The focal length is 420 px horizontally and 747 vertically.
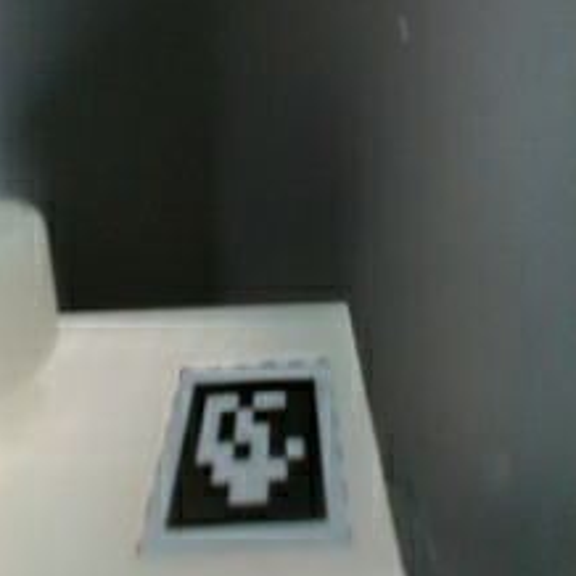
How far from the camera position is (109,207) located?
115mm

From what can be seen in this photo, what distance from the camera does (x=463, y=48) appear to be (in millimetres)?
116

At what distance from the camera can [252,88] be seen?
0.112 metres

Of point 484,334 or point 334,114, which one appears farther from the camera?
point 484,334

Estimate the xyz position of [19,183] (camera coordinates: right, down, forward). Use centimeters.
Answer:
(-7.1, -1.6, 11.2)

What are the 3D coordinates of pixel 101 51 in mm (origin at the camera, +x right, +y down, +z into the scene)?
(-47, -34, 107)

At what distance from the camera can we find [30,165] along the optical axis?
0.111 metres

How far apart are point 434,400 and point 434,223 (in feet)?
0.116

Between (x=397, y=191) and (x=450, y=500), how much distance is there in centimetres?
7.0

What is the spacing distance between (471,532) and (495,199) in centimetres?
7.1

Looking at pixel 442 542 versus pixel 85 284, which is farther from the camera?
pixel 442 542

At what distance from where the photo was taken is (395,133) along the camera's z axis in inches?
4.67

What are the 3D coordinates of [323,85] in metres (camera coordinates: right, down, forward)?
(0.010, -0.031, 0.113)

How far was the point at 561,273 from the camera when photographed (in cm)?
13.4

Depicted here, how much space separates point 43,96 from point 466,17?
11.3 centimetres

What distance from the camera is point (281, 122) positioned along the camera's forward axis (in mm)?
114

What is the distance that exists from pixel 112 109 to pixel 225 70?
3.0cm

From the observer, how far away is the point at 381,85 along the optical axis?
0.115 metres

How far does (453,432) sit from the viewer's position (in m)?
0.143

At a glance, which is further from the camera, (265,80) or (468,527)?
(468,527)
